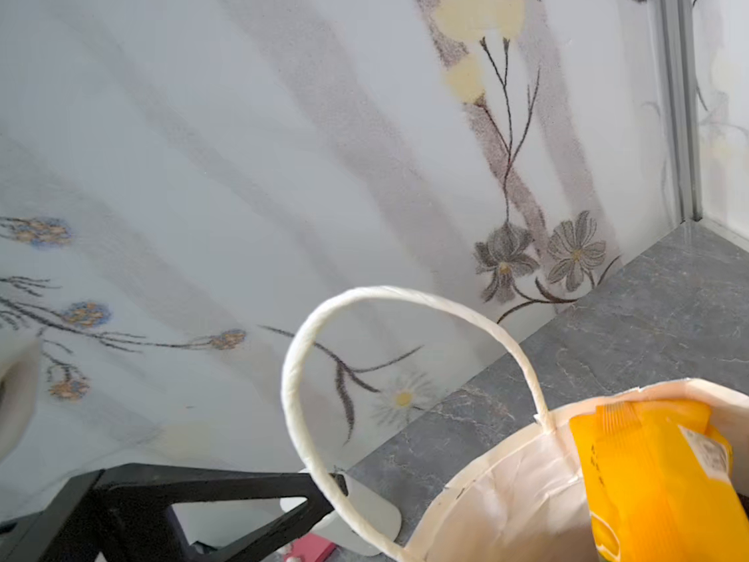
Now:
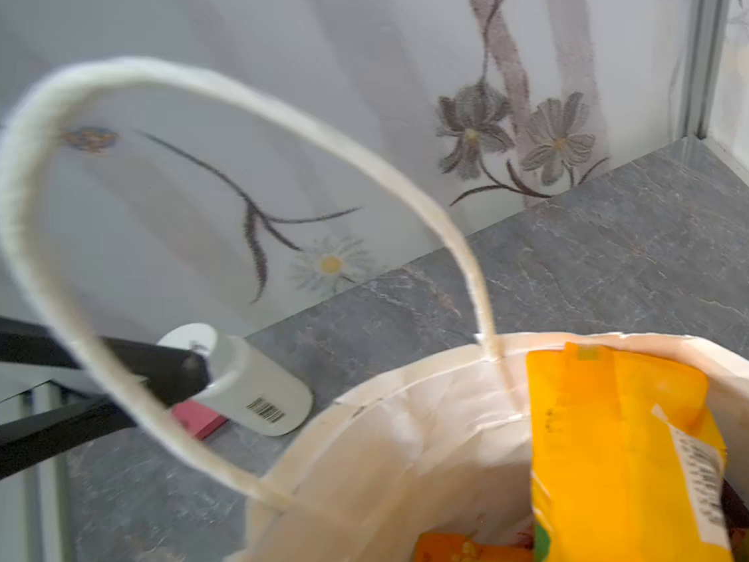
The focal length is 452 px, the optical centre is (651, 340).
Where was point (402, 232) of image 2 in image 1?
[458, 358]
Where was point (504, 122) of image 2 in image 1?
[529, 250]
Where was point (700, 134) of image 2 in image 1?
[696, 217]
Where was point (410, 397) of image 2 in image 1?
[494, 476]
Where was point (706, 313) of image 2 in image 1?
[729, 371]
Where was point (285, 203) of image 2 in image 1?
[365, 355]
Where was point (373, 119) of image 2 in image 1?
[426, 273]
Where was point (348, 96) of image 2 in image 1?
[406, 261]
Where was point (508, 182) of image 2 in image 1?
[539, 297]
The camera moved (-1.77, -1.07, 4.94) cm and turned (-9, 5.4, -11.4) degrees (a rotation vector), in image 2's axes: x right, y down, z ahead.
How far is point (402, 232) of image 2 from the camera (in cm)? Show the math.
In image 1: (458, 358)
Lens distortion: small
Corrected for the turn = (458, 358) rotated by (9, -5.4, 11.4) degrees = (410, 241)
Parallax in y = 241 - 232 = 9 px, too small to triangulate
Depth by eye ≈ 51.2 cm
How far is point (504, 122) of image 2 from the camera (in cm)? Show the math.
In image 1: (529, 250)
Lens distortion: small, but non-square pixels can throw off triangulation
Depth by eye ≈ 49.9 cm
